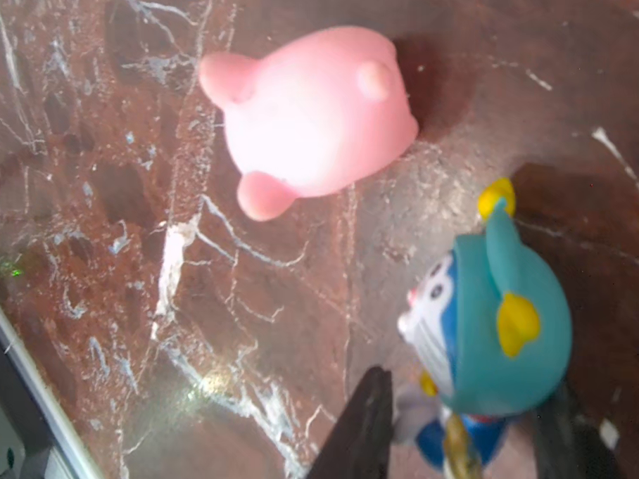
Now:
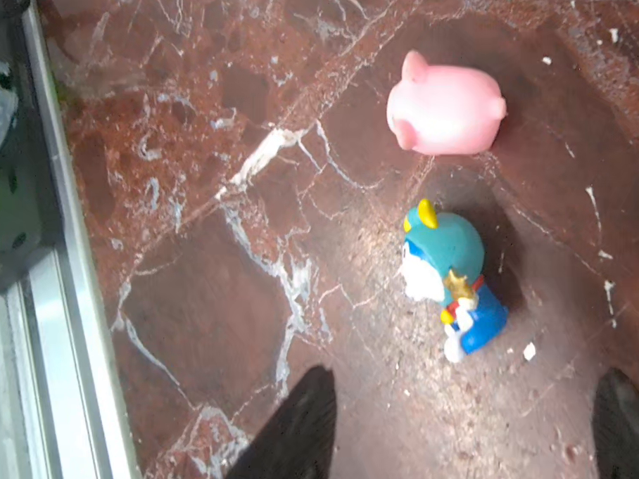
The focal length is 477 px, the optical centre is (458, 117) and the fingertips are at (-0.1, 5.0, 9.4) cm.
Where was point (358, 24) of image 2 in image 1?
[189, 38]
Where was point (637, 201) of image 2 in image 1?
out of view
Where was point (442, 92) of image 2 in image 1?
[283, 99]
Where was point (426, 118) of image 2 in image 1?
[282, 153]
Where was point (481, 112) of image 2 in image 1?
[352, 100]
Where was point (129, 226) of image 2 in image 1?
[97, 401]
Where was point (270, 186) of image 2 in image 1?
[195, 303]
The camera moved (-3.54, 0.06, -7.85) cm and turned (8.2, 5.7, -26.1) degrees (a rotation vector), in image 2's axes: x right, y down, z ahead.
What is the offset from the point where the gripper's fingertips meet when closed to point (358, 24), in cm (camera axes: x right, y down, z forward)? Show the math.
In image 1: (189, 38)
Lens distortion: small
Corrected for the turn = (189, 38) rotated by (-8.2, -5.7, 26.1) degrees = (184, -21)
Shift in x = 184 − 358 = -174 px
Pixels from centre = 184 − 458 = -274 px
Depth = (focal length × move right − pixels from centre × move ahead) / shift = (477 × (-3.54) − (-274) × (-7.85)) / (-174) = (-1688.58 − 2150.9) / (-174) = -3839.48 / (-174) = 22.1 cm
Right of the camera ≈ -4.6 cm
Down from the camera ≈ -4.0 cm
From the fingertips = (right, down, depth) − fingertips = (-4.6, -4.0, 22.1) − (-0.1, 5.0, 9.4) = (-4.5, -9.0, 12.7) cm
Between the fingers? no
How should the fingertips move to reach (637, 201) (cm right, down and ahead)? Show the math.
In image 1: out of view, so can't triangulate
Estimated depth ≈ 16.2 cm
Right of the camera ≈ 6.1 cm
Down from the camera ≈ 2.7 cm
From the fingertips = (right, down, depth) − fingertips = (6.1, 2.7, 16.2) − (-0.1, 5.0, 9.4) = (6.2, -2.3, 6.8) cm
Between the fingers? no
